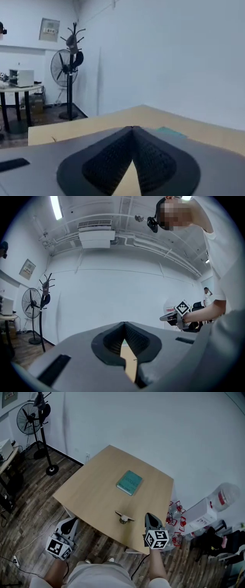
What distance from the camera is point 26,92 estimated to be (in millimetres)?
1745

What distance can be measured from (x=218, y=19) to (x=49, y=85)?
3538mm

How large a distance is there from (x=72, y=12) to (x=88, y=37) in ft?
4.220

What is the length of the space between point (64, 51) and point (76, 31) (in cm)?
80.4

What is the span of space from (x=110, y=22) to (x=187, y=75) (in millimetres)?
1407

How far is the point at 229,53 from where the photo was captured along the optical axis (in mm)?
585

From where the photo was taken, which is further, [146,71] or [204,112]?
[146,71]

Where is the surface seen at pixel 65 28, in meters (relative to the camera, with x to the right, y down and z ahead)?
(-1.583, -1.783, 2.642)

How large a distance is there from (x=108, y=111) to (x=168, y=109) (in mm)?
1034

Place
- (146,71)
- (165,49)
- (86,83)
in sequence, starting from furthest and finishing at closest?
(86,83) > (146,71) > (165,49)

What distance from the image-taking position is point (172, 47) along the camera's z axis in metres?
0.905

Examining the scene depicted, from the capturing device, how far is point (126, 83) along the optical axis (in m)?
1.454

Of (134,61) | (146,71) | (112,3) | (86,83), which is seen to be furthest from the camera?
(86,83)

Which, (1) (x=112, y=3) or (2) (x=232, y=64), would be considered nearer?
(2) (x=232, y=64)

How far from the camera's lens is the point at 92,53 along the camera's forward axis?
2128 mm

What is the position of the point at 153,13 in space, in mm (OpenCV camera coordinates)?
(318, -859, 976)

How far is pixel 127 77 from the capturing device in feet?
4.695

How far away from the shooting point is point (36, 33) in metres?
2.299

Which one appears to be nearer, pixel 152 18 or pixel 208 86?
pixel 208 86

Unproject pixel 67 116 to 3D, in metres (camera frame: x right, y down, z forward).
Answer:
(-1.177, 0.428, 2.526)

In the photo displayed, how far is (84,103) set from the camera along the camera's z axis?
2.645 metres

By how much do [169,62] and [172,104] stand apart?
387 millimetres

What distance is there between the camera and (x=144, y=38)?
112.1cm
